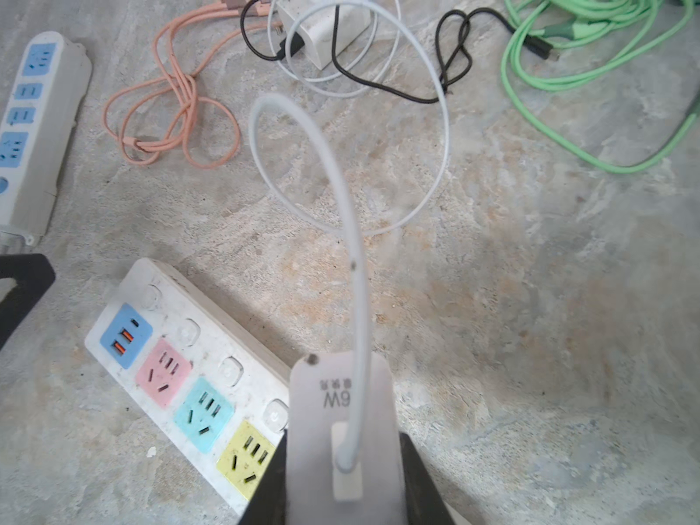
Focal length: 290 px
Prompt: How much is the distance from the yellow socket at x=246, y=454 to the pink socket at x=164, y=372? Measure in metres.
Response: 0.080

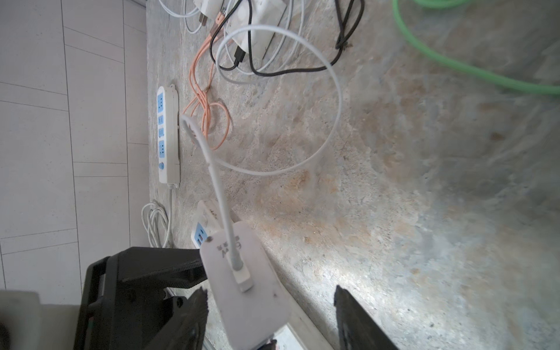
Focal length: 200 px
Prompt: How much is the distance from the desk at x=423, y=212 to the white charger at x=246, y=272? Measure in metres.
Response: 0.132

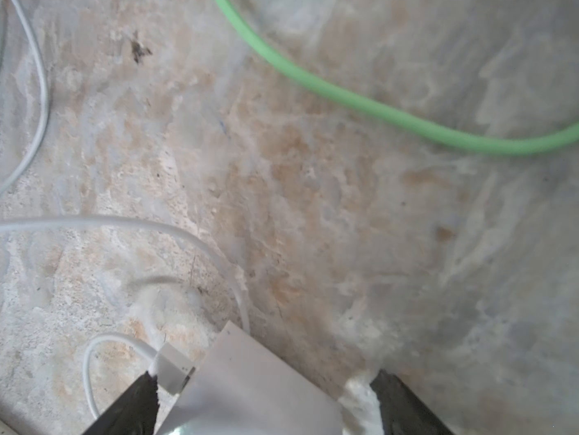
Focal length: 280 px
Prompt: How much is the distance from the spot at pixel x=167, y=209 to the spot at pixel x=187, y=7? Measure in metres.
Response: 0.069

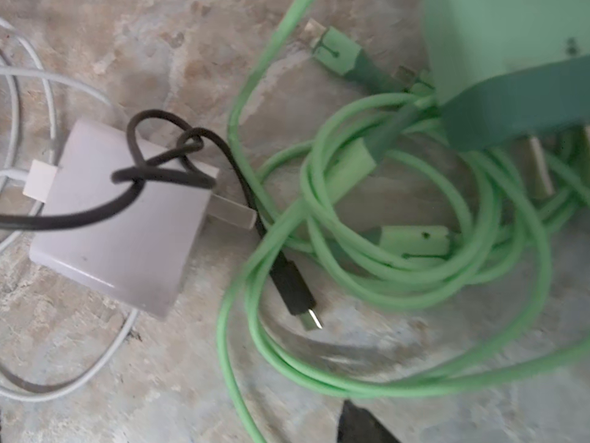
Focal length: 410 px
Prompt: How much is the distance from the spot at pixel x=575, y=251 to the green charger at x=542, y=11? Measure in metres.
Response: 0.075

